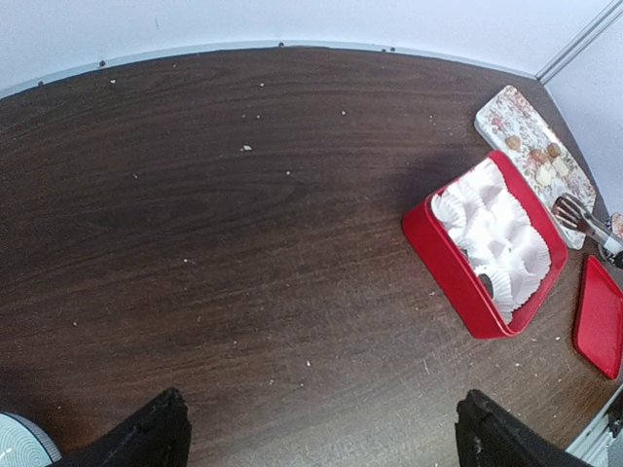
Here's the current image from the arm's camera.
* **lateral correction for the red box at pixel x=442, y=257:** 0.13 m to the right
* **end effector to the red box at pixel x=442, y=257 axial:** 0.23 m
